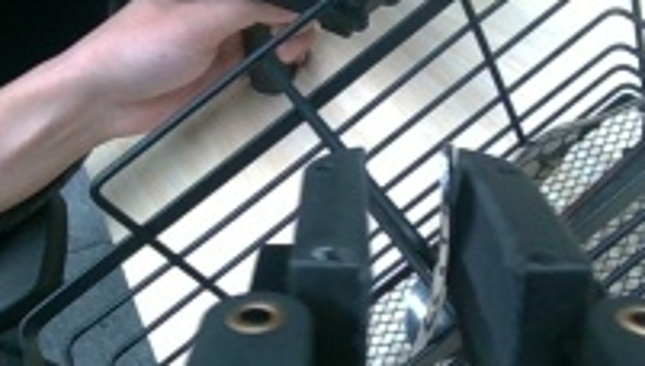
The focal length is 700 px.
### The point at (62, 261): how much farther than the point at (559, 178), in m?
0.089

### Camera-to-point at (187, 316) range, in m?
0.334

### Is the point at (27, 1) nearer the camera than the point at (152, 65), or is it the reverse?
point at (152, 65)

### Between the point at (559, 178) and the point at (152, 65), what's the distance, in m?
0.187

